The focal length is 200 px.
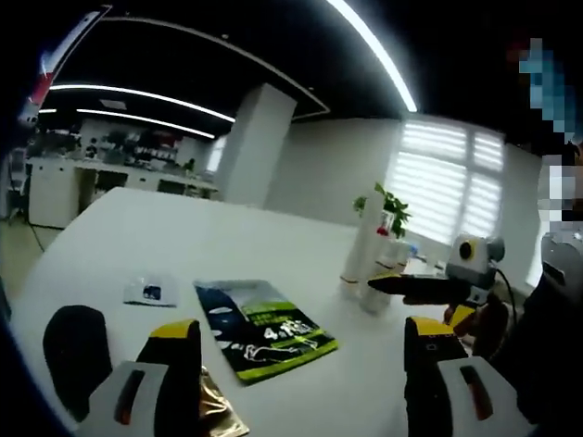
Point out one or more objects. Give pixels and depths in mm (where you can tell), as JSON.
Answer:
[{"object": "gold foil packet", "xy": [221, 417]}, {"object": "small white sachet", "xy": [151, 291], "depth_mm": 175}, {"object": "small green plant", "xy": [390, 207]}, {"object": "white table", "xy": [179, 239], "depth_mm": 362}]

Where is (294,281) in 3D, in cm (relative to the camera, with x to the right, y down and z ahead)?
(0.5, 11.2, 33.6)

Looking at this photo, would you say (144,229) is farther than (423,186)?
No

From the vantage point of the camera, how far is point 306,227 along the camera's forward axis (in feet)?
3.455

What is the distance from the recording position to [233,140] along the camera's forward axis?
2.993 m

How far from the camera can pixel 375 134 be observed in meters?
2.766

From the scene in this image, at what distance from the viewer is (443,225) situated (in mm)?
1962

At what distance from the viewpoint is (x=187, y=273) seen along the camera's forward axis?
24.8 centimetres

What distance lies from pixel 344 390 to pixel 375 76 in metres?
3.039

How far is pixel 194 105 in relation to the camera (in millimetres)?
3668

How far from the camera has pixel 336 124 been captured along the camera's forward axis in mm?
3308

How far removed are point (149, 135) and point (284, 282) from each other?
213.26 inches

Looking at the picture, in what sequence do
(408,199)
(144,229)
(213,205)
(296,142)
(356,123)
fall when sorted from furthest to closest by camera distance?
(296,142)
(356,123)
(408,199)
(213,205)
(144,229)

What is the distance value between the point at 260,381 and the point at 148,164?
212.53 inches

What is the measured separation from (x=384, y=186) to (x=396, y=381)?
2846 mm

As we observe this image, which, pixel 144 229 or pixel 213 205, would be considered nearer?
pixel 144 229

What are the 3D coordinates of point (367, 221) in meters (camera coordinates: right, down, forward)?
(0.121, 0.004, 0.297)

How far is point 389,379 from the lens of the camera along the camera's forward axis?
0.132 meters
